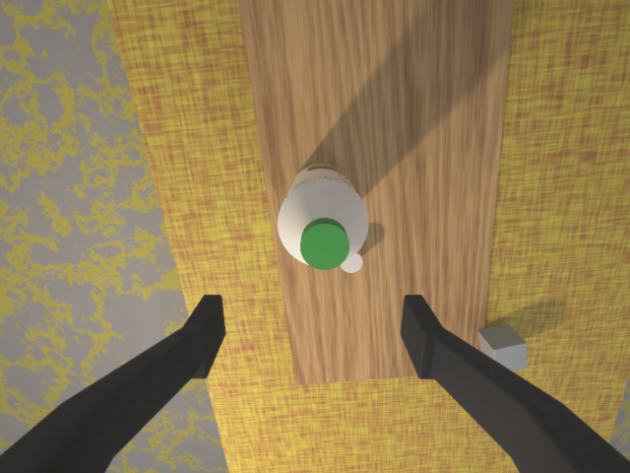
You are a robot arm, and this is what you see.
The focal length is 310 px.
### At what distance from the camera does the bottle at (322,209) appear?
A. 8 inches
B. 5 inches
A

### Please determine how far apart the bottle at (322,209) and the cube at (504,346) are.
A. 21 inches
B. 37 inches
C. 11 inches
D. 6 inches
C

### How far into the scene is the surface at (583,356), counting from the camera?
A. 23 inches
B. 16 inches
B

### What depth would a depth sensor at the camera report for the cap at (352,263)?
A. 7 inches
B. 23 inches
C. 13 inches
C

